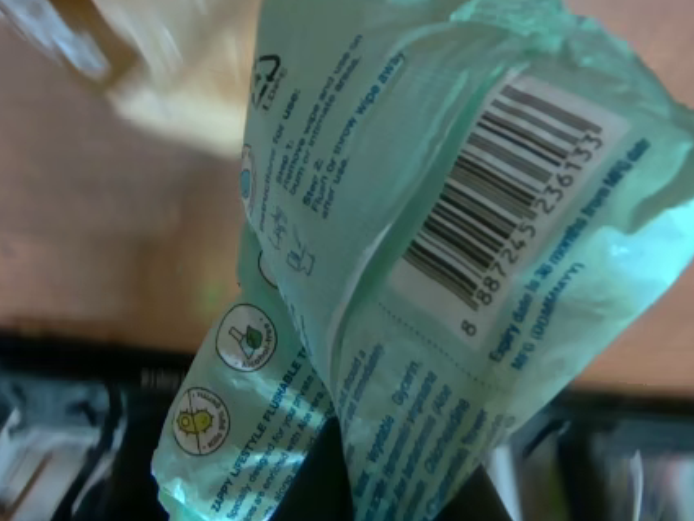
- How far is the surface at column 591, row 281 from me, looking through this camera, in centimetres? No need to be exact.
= 6
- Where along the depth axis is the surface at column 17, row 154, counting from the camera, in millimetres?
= 223
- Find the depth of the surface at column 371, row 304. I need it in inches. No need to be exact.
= 3
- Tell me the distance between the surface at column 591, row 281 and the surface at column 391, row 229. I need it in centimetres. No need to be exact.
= 3
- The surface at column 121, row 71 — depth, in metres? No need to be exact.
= 0.19
